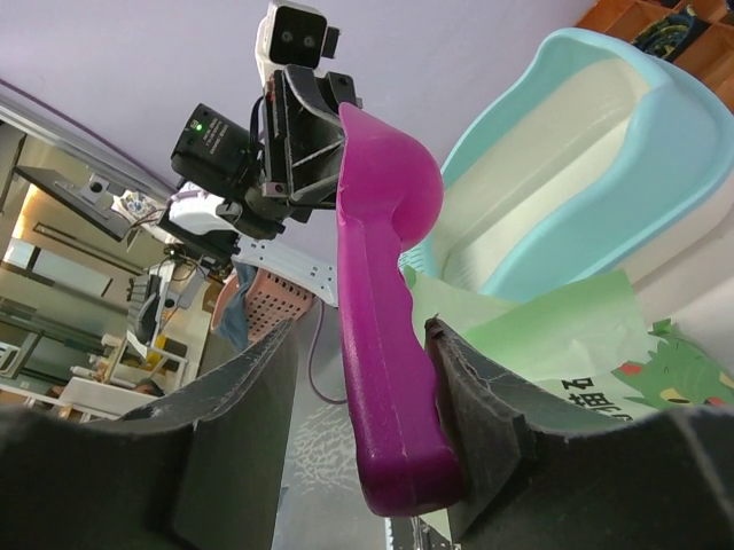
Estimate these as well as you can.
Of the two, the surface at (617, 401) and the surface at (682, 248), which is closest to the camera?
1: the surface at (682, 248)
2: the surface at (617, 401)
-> 2
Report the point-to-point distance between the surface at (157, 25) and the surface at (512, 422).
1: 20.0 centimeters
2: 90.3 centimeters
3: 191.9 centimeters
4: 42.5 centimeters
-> 2
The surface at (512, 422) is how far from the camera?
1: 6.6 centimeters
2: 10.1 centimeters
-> 1
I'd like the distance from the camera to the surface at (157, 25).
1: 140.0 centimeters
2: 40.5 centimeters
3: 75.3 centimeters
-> 3
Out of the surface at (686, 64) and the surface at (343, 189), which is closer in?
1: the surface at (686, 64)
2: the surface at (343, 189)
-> 2
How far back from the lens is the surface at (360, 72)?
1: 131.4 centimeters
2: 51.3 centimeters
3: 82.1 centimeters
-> 3
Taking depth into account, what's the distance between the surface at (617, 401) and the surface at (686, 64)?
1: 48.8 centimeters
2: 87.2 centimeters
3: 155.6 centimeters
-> 1
